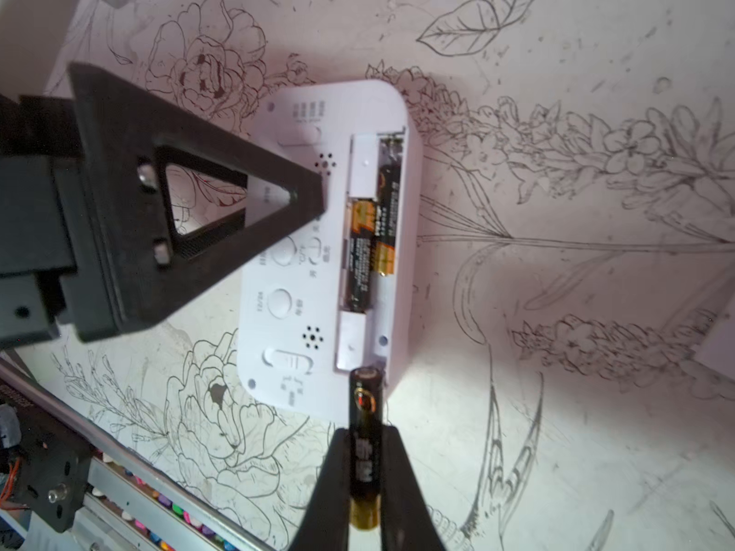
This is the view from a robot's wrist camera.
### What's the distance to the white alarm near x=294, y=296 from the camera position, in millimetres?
138 mm

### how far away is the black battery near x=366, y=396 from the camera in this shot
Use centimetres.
9.6 cm

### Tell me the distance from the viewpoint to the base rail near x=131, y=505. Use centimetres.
23.7 cm

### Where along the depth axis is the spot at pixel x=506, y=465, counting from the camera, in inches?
6.2 in

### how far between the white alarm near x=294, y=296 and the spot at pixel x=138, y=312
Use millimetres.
60 mm

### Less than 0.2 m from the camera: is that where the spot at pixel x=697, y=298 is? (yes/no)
Yes

